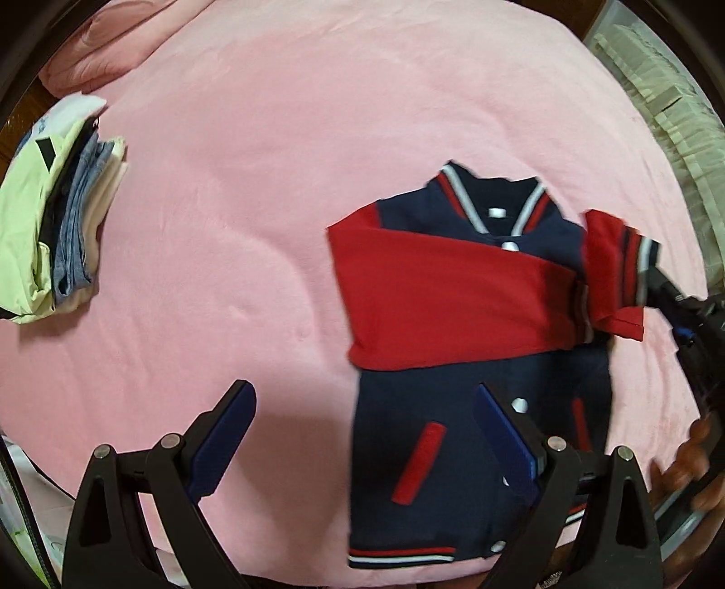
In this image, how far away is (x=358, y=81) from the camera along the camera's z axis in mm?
295

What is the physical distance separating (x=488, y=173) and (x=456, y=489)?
1.099ft

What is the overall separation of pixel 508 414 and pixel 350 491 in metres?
0.194

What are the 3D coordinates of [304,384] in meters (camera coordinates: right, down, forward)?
(-0.048, 0.068, 0.233)

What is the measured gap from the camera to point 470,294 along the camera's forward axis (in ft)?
0.764

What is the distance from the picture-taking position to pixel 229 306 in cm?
24.4

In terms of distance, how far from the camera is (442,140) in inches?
10.87

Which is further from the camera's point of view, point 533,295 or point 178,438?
point 533,295

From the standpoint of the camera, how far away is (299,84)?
294mm

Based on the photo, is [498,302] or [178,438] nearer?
[178,438]

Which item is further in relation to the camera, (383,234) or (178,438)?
(383,234)

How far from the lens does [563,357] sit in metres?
0.233

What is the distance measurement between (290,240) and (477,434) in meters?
0.254

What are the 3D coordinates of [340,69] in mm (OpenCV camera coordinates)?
(-29, -350, 301)

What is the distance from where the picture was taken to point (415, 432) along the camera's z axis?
224 millimetres

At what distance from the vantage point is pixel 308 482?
0.713 ft

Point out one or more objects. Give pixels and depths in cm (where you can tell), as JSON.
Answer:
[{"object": "pink blanket", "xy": [271, 182], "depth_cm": 26.5}, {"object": "pink pillow", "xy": [104, 50]}]

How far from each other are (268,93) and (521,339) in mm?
437
